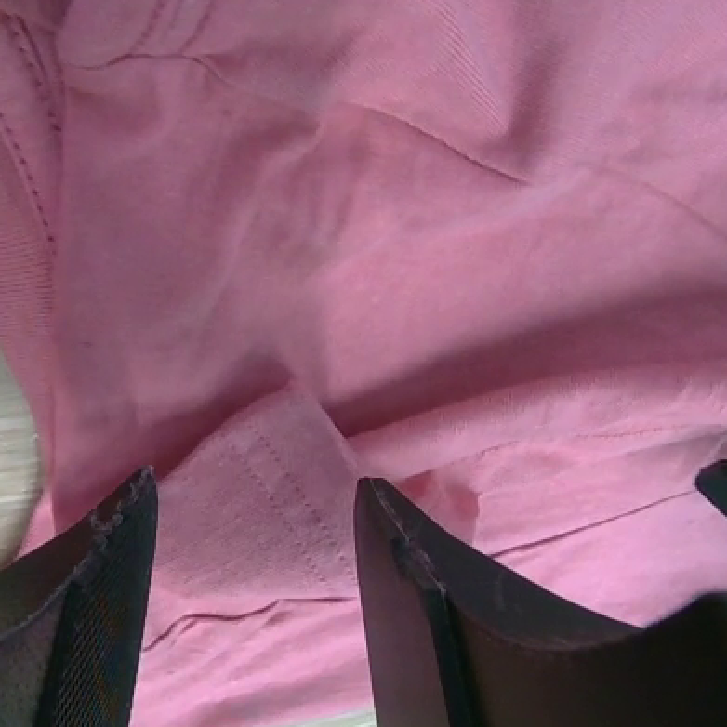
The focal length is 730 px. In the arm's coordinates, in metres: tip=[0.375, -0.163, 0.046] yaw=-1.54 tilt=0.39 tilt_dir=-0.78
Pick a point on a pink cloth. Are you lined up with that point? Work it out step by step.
Pink cloth: pixel (480, 224)
Spot straight below the gripper: (252, 464)
Gap right in the image ≈ 0.051 m
Gap up in the image ≈ 0.043 m
Image right, in the arm's axes = (cos(yaw), sin(yaw)) = (cos(-1.54), sin(-1.54)) = (0.031, -1.000)
Image up, in the arm's axes = (-sin(yaw), cos(yaw)) = (1.000, 0.031)
Move = gap right × image right + gap up × image up = 0.051 × (0.031, -1.000) + 0.043 × (1.000, 0.031) = (0.045, -0.050) m
New position = tip + move = (0.375, -0.163) + (0.045, -0.050) = (0.420, -0.213) m
Length of the move = √(0.045² + (-0.050)²) = 0.067 m
Lined up (within 0.02 m)? 0.067 ≥ 0.02, so no
